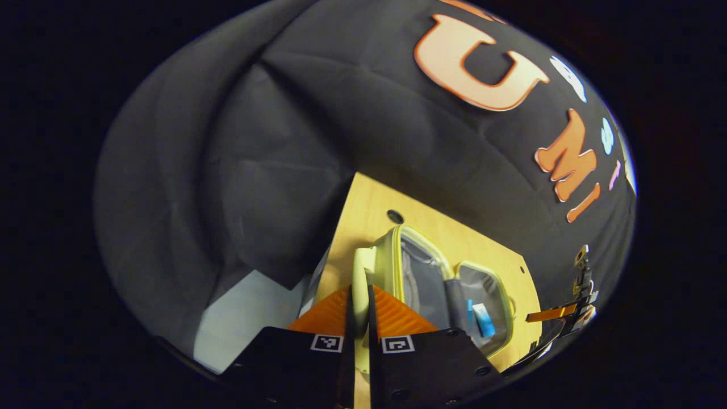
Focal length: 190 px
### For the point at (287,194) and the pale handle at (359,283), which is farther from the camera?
the point at (287,194)

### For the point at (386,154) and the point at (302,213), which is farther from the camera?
the point at (302,213)

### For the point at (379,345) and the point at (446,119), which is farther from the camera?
the point at (446,119)

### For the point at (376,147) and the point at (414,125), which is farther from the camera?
the point at (376,147)

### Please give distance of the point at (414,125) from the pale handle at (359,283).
44.3 cm

